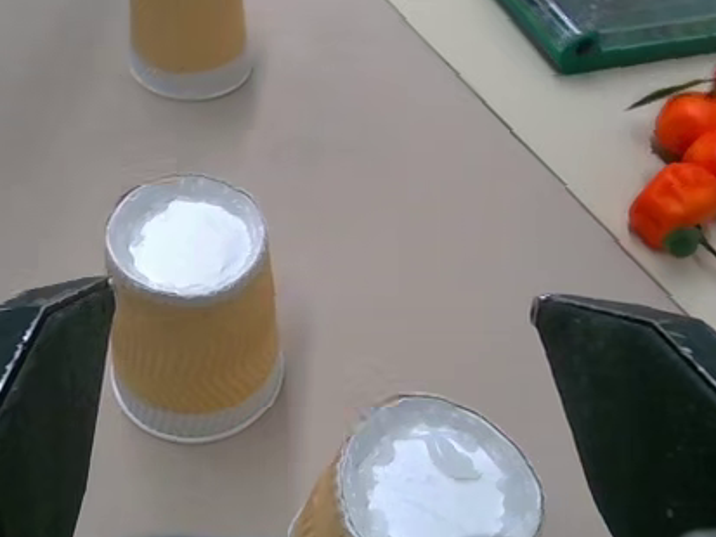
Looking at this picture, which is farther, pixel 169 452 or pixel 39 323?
pixel 169 452

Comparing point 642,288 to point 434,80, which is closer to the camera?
point 642,288

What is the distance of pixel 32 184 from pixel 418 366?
0.685 ft

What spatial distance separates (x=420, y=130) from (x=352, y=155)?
4.6 cm

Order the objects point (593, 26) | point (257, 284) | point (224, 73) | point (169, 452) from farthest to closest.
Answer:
1. point (593, 26)
2. point (224, 73)
3. point (169, 452)
4. point (257, 284)

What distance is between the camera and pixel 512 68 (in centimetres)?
44.5

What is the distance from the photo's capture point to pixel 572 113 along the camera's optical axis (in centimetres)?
42.2

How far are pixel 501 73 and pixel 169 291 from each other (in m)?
0.306

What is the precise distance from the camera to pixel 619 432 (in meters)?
0.085

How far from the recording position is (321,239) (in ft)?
1.094

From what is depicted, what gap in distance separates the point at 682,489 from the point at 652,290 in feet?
0.941

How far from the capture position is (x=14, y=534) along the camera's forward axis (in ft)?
0.197

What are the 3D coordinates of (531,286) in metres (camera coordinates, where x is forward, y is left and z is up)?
(0.333, -0.080, -0.009)

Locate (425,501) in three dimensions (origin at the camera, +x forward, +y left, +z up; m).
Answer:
(0.178, -0.017, -0.059)

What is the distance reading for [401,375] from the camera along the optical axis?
29.2 cm

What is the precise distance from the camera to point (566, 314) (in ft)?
0.316

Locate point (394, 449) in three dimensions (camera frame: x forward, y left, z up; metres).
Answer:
(0.186, -0.010, -0.048)

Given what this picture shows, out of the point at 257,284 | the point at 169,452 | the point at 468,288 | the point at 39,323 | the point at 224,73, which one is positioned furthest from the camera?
the point at 224,73

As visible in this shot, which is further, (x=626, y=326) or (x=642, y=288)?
(x=642, y=288)

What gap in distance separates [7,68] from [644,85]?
38.8 cm

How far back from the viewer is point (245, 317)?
8.71 inches

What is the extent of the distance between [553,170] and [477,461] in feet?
0.782

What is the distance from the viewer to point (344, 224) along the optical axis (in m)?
0.342
